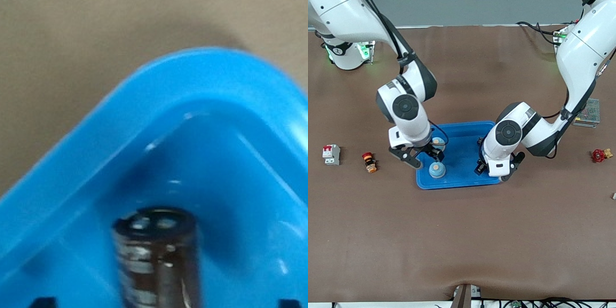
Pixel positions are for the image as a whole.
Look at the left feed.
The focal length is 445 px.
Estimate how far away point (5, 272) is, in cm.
15.4
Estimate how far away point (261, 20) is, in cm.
15.2
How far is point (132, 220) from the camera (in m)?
0.161
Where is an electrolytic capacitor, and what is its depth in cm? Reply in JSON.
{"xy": [158, 296], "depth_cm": 15.4}
